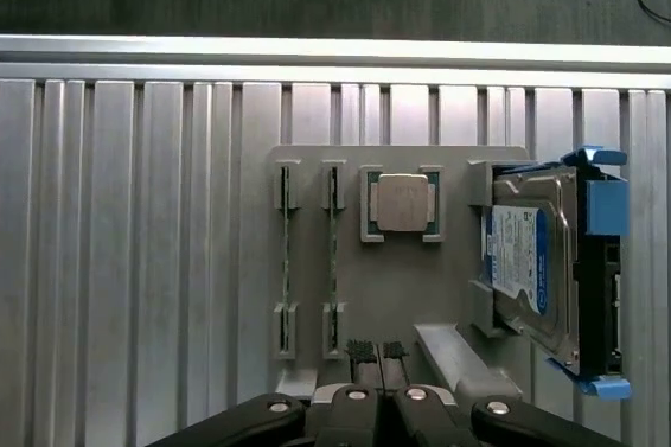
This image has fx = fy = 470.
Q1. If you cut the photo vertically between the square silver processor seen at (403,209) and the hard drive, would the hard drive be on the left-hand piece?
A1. no

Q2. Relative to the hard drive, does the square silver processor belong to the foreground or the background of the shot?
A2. the background

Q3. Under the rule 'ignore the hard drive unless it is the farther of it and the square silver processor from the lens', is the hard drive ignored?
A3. yes

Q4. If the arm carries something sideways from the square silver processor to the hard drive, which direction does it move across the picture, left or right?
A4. right

